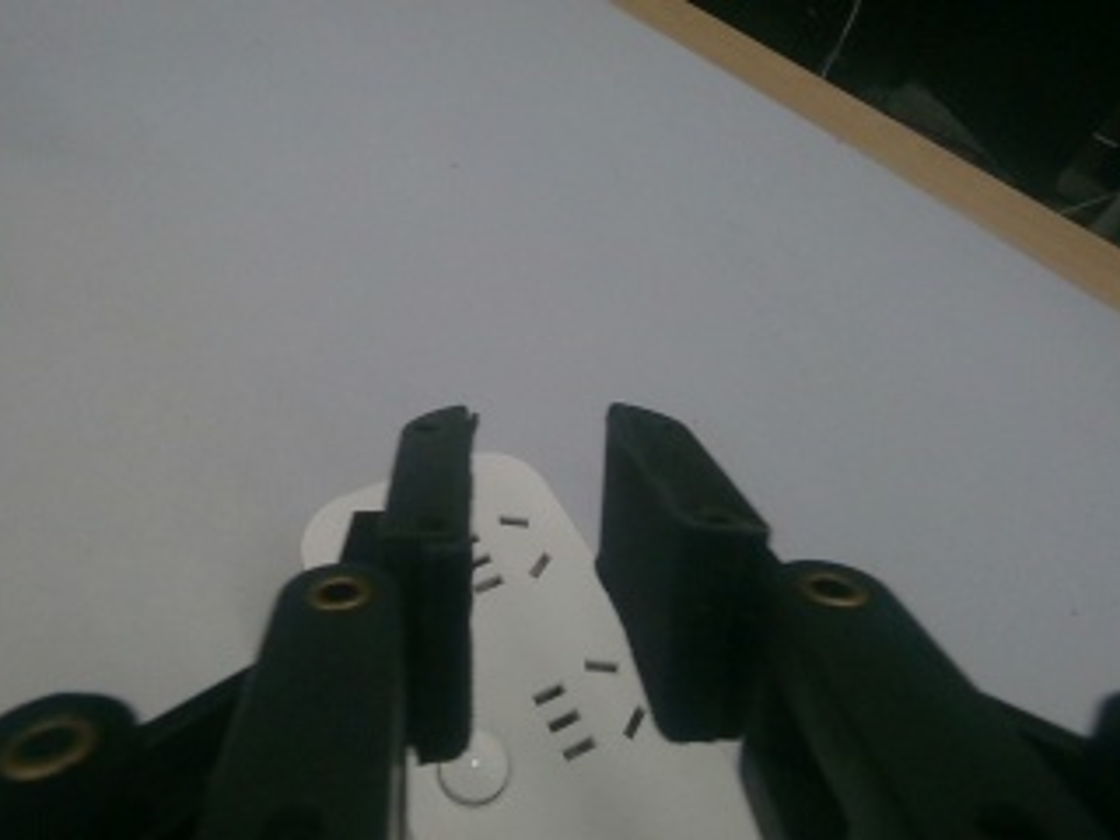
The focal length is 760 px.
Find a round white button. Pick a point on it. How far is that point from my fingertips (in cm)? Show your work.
Where the fingertips would meet: at (514, 464), depth ≈ 11.2 cm
Round white button: at (477, 775), depth ≈ 15.4 cm
Ahead = object depth - fingertip depth = 15.4 - 11.2 = 4.2 cm
Right of the fingertips ≈ -0.4 cm
Down from the fingertips ≈ 6.6 cm
Distance = sqrt(ahead^2 + right^2 + down^2) = sqrt(4.2^2 + (-0.4)^2 + 6.6^2) = 7.8 cm
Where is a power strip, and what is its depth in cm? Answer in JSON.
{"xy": [572, 771], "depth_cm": 15.8}
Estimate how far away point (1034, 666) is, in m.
0.22
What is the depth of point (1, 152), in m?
0.32
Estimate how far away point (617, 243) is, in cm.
33.1
